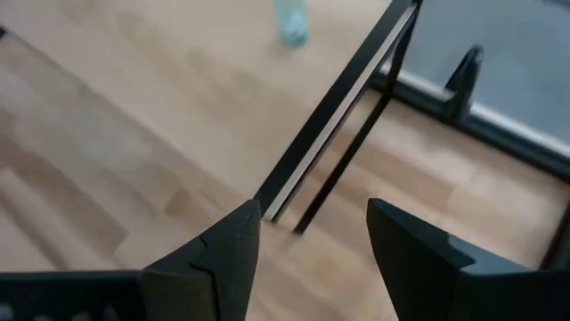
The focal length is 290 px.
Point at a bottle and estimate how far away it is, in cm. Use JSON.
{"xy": [299, 22], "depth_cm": 21.2}
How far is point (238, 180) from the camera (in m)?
0.201
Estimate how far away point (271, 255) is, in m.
0.326
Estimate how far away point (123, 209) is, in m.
0.365
